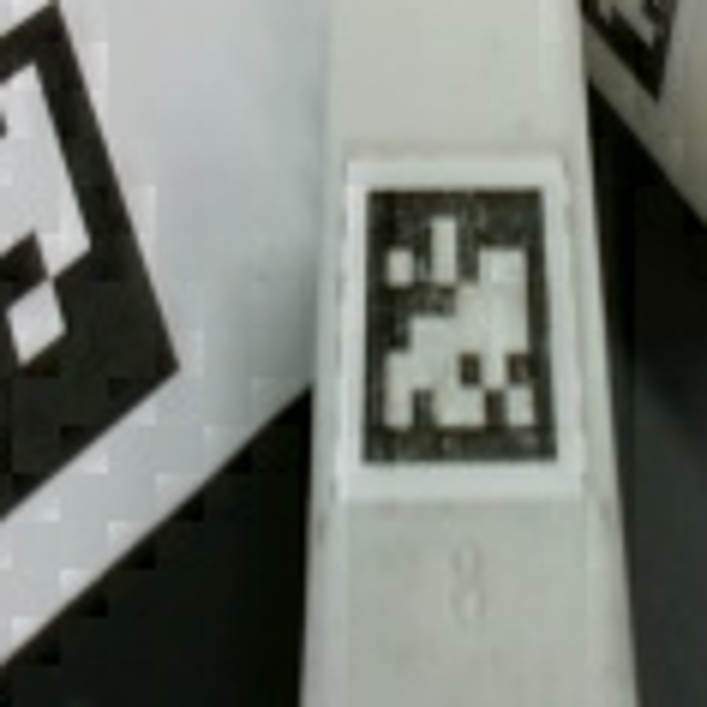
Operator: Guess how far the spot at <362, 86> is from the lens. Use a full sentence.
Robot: The distance between the lens and the spot at <362, 86> is 11.0 cm.
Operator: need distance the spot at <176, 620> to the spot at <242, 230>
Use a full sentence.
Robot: The estimated distance from the spot at <242, 230> to the spot at <176, 620> is 3.5 cm.
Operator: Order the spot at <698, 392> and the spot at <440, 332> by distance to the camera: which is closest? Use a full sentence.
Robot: In this photo, of the spot at <698, 392> and the spot at <440, 332>, the one closer to the camera is the spot at <440, 332>.
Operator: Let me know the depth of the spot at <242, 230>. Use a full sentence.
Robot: From where the picture was taken, the spot at <242, 230> is about 14.0 cm away.
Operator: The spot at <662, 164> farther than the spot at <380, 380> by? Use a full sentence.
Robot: Depth-wise, the spot at <662, 164> exceeds the spot at <380, 380> by 4.2 cm.
